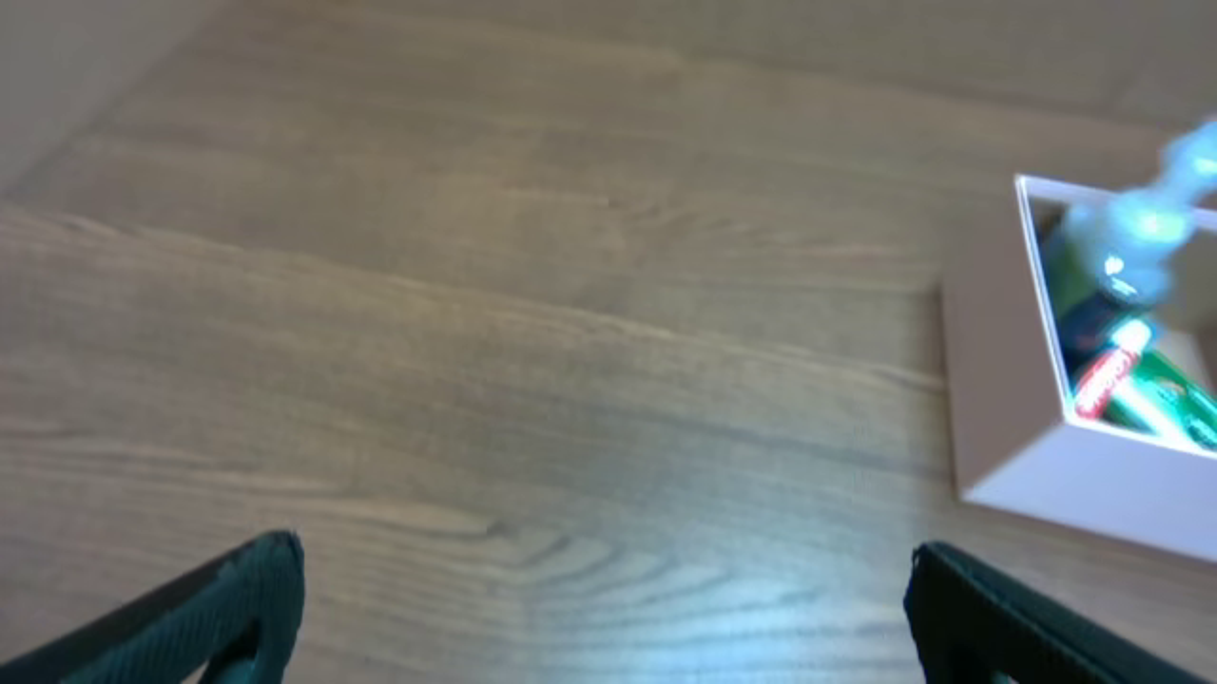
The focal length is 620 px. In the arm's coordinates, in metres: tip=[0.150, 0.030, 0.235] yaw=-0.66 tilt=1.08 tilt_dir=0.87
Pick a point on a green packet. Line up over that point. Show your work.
Green packet: pixel (1164, 407)
Going straight down, the gripper lands: below the image
Gap right in the image ≈ 0.362 m
Gap up in the image ≈ 0.165 m
Image right, in the arm's axes = (cos(yaw), sin(yaw)) = (cos(-0.66), sin(-0.66)) = (0.790, -0.613)
Image up, in the arm's axes = (-sin(yaw), cos(yaw)) = (0.613, 0.790)
Move = gap right × image right + gap up × image up = 0.362 × (0.790, -0.613) + 0.165 × (0.613, 0.790) = (0.387, -0.092) m
Target = tip + move = (0.150, 0.030) + (0.387, -0.092) = (0.537, -0.062) m
Distance to move = √(0.387² + (-0.092)²) = 0.398 m
Lined up before moving (within 0.02 m)? 0.398 ≥ 0.02, so no
